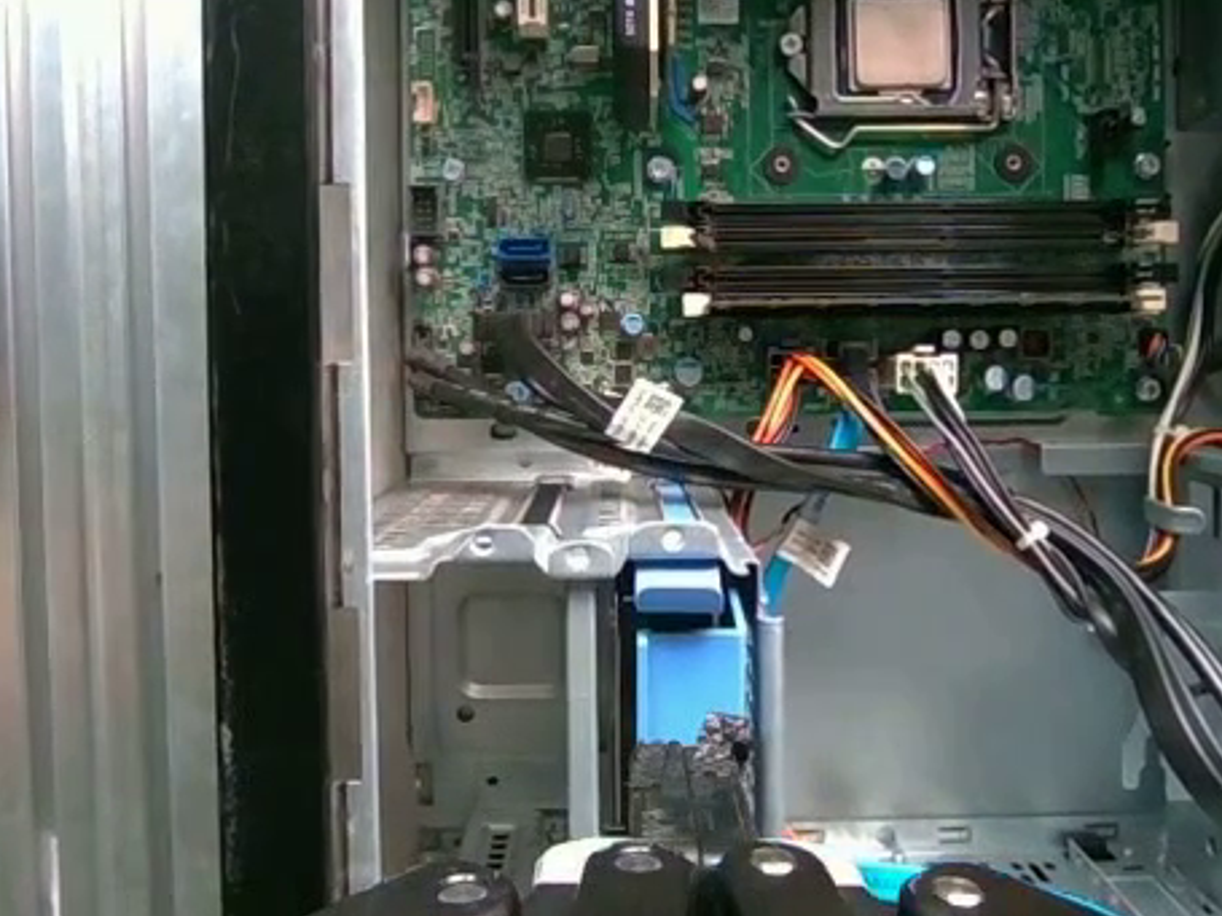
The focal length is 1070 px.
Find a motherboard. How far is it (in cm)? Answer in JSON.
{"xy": [785, 22], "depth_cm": 34.0}
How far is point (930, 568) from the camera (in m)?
0.363
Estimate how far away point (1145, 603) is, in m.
0.280
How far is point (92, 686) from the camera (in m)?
0.362
